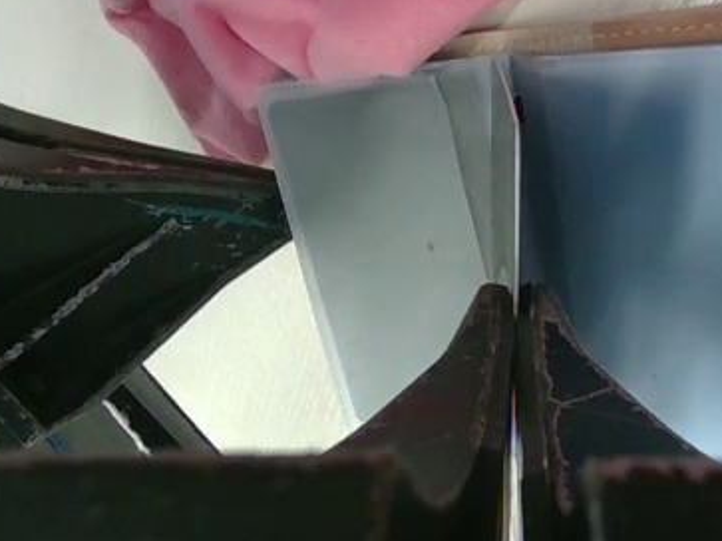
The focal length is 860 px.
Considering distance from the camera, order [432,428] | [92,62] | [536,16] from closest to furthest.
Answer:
[432,428], [536,16], [92,62]

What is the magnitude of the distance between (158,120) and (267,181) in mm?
72

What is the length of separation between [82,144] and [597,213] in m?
0.12

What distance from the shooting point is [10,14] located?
0.32 m

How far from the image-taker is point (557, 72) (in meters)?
0.15

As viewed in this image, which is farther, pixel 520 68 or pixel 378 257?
pixel 378 257

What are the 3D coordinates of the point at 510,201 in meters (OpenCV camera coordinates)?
(0.030, -0.014, 0.170)

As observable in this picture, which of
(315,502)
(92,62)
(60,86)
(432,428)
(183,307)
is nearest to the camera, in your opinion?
(315,502)

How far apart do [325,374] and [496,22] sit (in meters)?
0.13

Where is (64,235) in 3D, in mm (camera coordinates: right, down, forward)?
(-62, -8, 198)

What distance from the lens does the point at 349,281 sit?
215 mm

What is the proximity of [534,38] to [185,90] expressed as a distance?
4.54 inches

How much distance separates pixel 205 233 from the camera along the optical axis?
0.21 meters

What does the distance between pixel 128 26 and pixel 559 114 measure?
0.13 meters

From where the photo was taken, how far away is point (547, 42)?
0.523ft

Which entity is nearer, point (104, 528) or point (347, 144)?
point (104, 528)

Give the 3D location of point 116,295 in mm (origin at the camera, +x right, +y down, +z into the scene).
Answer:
(-54, 5, 210)

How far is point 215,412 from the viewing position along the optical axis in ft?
1.05

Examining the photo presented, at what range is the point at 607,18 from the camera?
0.15 m

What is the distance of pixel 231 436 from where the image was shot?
0.32 m

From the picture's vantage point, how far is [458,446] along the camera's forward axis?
0.08 meters

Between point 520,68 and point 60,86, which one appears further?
point 60,86

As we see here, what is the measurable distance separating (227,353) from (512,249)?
14.9 cm
